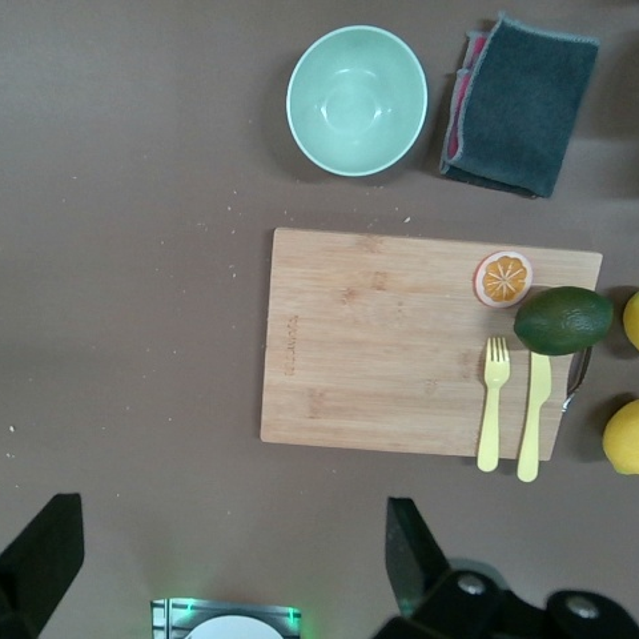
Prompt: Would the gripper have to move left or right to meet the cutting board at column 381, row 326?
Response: right

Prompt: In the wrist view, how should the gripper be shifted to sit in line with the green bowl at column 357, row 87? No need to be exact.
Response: right 90 mm and up 237 mm

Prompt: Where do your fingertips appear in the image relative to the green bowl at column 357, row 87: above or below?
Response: below

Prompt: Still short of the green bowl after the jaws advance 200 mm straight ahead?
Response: yes

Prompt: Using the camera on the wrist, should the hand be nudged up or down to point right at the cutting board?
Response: up

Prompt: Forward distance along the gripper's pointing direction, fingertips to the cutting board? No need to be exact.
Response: 373 mm

